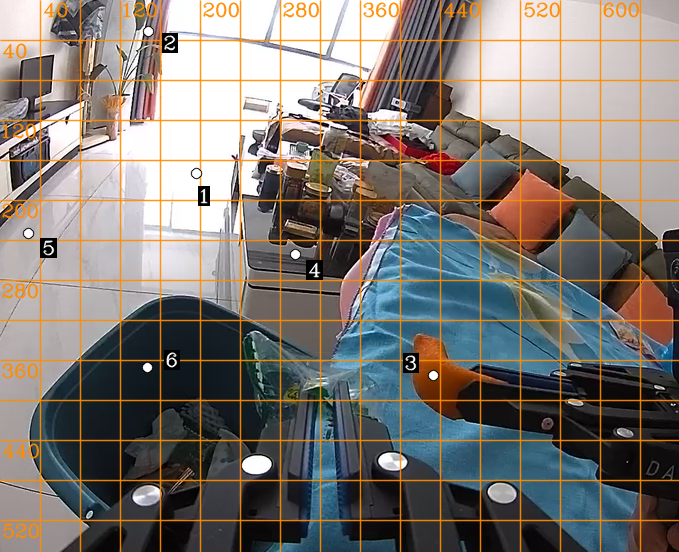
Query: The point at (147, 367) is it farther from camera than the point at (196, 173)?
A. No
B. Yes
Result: A
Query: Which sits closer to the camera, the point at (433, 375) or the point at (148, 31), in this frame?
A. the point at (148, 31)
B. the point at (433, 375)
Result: B
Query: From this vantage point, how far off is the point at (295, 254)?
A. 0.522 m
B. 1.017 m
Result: B
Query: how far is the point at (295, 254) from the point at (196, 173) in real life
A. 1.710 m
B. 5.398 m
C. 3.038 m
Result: A
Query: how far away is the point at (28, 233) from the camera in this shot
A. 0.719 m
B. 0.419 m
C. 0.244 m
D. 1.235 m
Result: D
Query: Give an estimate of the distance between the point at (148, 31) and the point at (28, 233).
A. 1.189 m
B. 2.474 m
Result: B
